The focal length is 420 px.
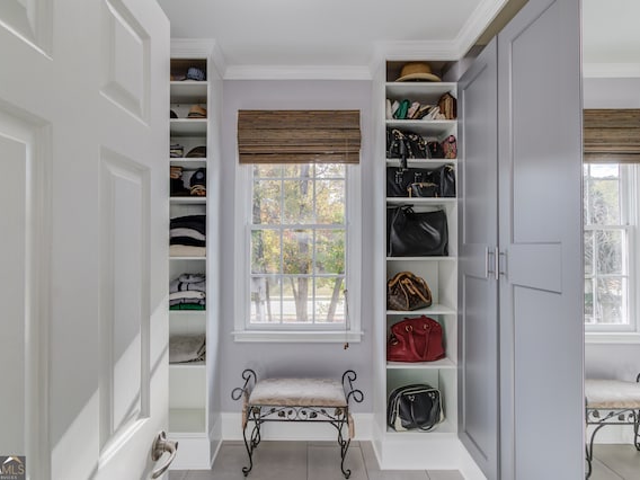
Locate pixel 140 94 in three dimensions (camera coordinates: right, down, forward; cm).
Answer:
(-40, -32, 92)

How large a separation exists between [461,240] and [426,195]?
37cm

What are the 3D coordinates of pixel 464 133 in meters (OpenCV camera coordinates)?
(0.90, -0.66, 2.59)

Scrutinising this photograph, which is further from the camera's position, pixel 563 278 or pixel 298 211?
pixel 298 211

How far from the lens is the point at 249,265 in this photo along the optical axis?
10.1 ft

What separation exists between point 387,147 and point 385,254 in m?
0.72

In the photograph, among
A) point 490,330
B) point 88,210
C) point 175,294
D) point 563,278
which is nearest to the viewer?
point 88,210

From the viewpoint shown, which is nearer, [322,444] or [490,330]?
[490,330]

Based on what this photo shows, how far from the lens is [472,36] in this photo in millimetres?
2460

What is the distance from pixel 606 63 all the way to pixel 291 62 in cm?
207

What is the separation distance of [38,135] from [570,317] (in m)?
1.64

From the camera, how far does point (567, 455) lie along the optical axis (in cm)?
153

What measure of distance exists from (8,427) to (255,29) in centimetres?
250

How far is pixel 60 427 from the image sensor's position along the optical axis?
0.60 meters

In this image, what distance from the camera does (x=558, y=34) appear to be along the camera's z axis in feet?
5.20

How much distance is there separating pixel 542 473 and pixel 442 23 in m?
2.36

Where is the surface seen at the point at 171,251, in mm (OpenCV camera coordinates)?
(-953, 76, 2669)

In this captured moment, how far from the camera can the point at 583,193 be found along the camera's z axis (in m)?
1.44

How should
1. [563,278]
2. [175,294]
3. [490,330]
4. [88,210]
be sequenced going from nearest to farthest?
[88,210]
[563,278]
[490,330]
[175,294]

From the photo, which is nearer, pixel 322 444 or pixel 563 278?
pixel 563 278

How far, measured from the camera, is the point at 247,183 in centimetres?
309

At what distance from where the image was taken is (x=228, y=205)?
10.0 feet

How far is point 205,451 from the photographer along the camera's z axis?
262 cm
